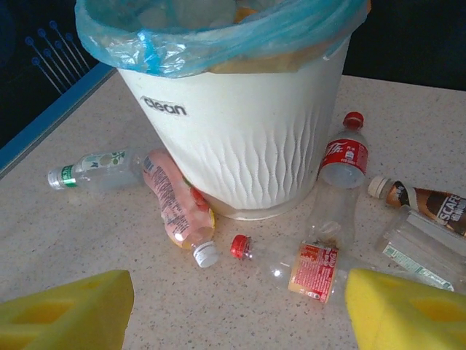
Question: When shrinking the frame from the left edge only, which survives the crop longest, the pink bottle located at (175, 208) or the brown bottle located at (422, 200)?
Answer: the brown bottle

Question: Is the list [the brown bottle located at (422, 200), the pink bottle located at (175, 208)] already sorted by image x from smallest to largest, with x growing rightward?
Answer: no

